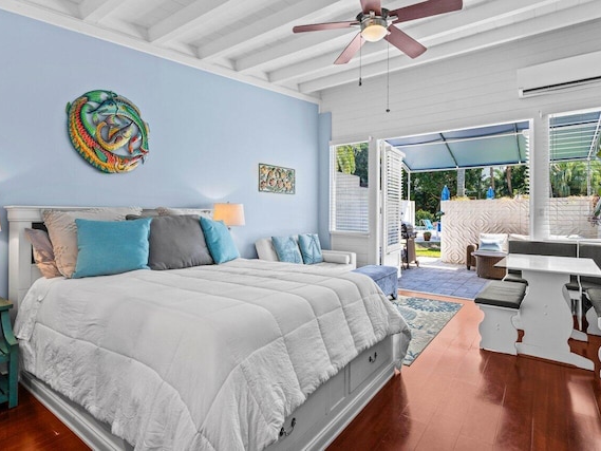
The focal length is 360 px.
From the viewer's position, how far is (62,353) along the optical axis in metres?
2.06

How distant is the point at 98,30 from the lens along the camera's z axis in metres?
3.40

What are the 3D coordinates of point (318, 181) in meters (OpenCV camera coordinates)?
(0.31, -0.75, 6.04)

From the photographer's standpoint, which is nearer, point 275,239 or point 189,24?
point 189,24

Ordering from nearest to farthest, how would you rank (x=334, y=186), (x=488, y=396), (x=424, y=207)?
(x=488, y=396) → (x=334, y=186) → (x=424, y=207)

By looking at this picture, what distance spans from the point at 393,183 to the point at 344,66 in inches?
80.2

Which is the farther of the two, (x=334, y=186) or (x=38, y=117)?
(x=334, y=186)

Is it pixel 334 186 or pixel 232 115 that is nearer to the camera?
pixel 232 115

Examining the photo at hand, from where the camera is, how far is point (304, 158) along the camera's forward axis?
5.76m

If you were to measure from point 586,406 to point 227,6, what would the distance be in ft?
13.3

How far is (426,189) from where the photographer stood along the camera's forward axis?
1255 cm

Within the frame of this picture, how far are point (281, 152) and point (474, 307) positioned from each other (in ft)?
11.1

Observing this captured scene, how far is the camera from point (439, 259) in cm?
893

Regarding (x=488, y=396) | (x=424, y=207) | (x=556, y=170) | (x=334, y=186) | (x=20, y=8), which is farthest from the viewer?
(x=424, y=207)

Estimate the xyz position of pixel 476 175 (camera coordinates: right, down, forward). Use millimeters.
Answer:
(5533, -1554, 10985)

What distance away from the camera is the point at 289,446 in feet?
5.48

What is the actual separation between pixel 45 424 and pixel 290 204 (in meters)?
3.91

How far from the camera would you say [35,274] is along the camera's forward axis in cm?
277

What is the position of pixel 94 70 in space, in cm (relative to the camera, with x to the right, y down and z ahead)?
(-189, -143, 337)

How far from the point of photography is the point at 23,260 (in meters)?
2.72

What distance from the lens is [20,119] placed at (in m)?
2.95

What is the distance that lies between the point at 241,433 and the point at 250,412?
0.08 metres

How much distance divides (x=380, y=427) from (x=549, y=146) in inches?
150
